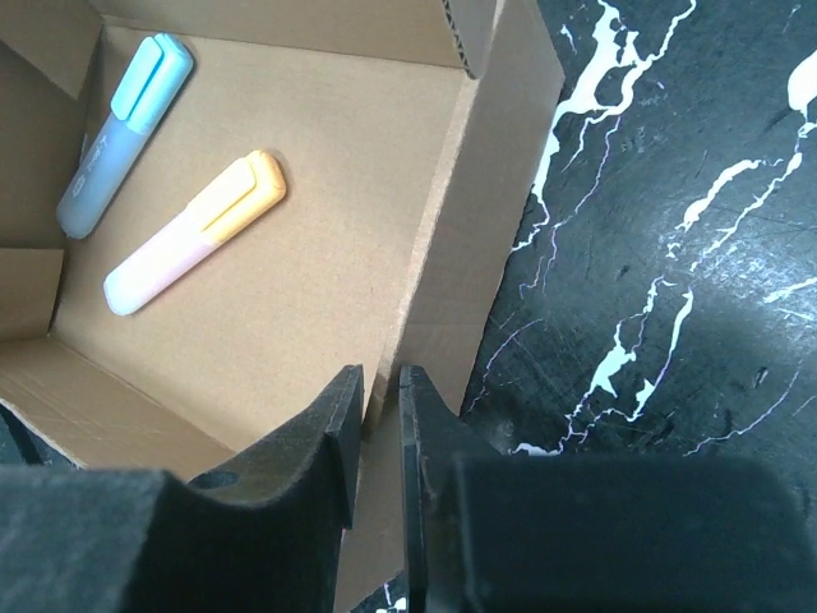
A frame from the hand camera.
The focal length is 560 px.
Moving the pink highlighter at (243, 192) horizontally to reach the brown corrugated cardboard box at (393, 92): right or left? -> right
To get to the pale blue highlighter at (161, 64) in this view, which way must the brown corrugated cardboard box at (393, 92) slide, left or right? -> left
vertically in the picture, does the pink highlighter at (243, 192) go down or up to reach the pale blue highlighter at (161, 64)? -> up
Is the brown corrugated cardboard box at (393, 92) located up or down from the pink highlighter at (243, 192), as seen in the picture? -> up
